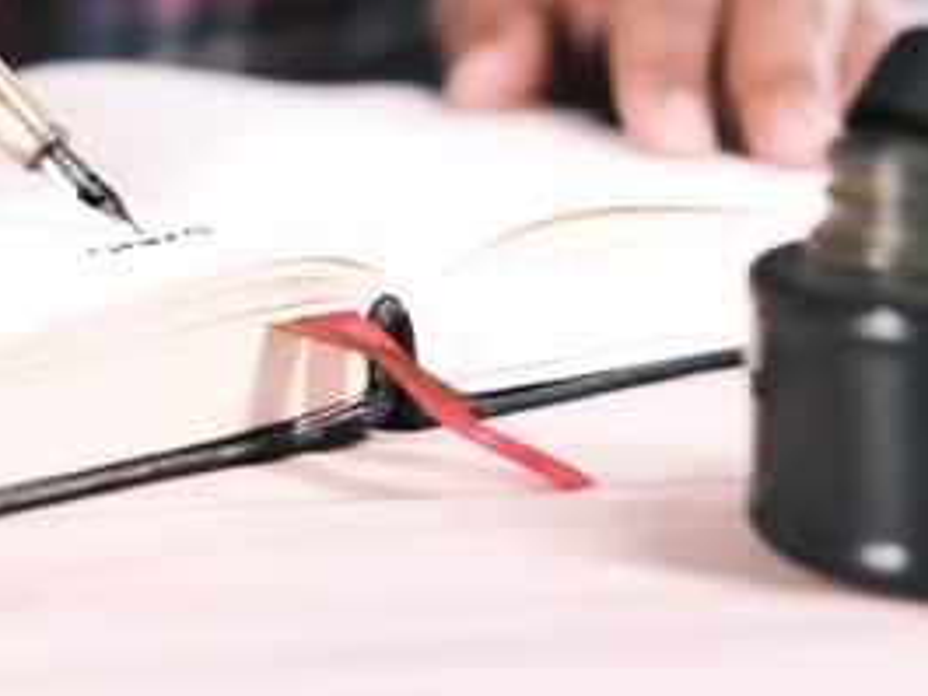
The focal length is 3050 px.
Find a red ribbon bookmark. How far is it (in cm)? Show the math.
Pixel: (432, 393)
Edges: (316, 316), (583, 487)
Size in pixels = √((583 − 316)² + (487 − 316)²) = 317 px
True size ≈ 4.5 cm
Distance from the camera = focal length × true size / size in pixels = 3050 × 4.5 / 317 = 43.3 cm
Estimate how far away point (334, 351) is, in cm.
44.0
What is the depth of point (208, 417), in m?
0.43
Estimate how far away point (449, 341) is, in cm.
45.1
